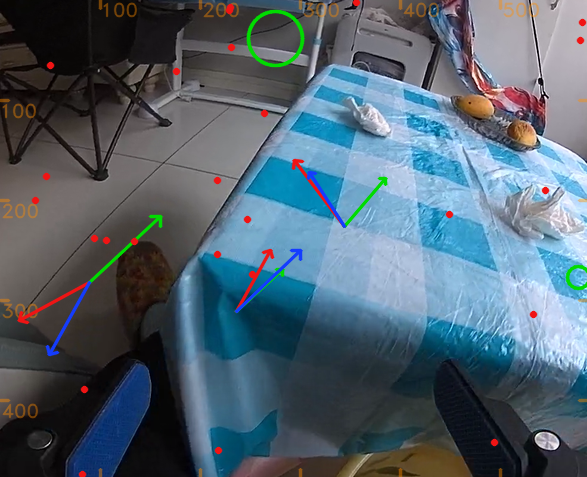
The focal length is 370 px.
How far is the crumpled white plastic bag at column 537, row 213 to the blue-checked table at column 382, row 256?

Approximately 160 mm.

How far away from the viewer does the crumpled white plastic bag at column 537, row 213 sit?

Approximately 246 mm.

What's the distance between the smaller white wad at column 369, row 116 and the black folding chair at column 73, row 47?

Approximately 827 mm.

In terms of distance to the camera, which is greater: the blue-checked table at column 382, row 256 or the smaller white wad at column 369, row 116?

The smaller white wad.

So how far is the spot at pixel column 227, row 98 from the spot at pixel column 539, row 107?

Approximately 1262 mm.

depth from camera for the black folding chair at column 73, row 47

Approximately 719 mm.

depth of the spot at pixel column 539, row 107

Approximately 1085 mm.

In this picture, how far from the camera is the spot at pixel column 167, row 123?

Approximately 1238 mm.

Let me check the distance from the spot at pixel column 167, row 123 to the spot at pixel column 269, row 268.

Approximately 1238 mm.

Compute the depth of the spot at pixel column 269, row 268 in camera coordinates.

Approximately 170 mm.

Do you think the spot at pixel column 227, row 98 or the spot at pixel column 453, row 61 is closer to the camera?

The spot at pixel column 453, row 61.

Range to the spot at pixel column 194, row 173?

Approximately 1033 mm.

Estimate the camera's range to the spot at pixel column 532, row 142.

Approximately 413 mm.

